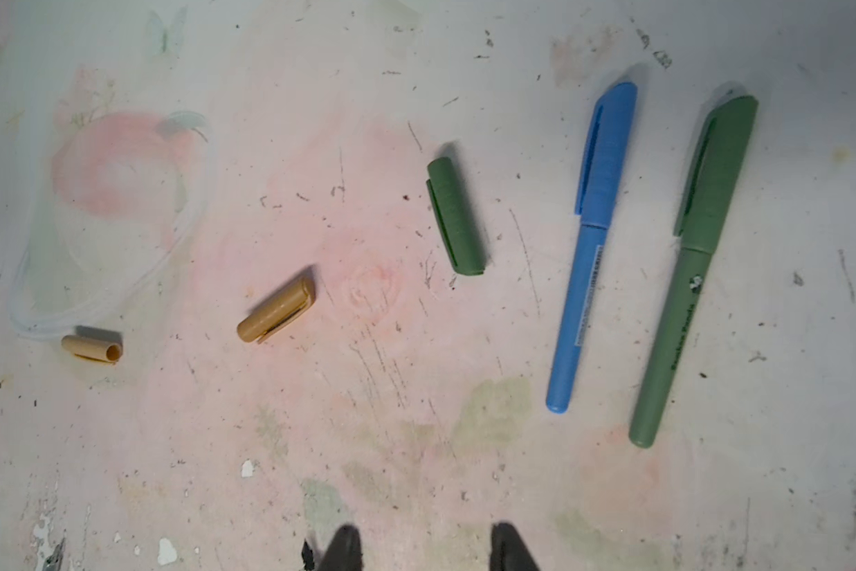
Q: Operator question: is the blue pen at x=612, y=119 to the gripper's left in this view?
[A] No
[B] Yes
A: A
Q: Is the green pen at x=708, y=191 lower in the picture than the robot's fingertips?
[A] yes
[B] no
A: B
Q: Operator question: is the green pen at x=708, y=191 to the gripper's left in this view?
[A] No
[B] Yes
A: A
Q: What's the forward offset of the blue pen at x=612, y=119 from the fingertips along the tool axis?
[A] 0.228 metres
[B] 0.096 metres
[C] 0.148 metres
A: C
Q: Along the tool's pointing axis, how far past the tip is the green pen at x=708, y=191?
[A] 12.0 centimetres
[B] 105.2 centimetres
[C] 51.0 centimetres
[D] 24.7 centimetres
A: A
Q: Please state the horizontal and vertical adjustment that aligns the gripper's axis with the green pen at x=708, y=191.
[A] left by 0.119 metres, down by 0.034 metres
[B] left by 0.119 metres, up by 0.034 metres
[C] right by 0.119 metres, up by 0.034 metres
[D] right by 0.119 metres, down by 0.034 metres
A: C
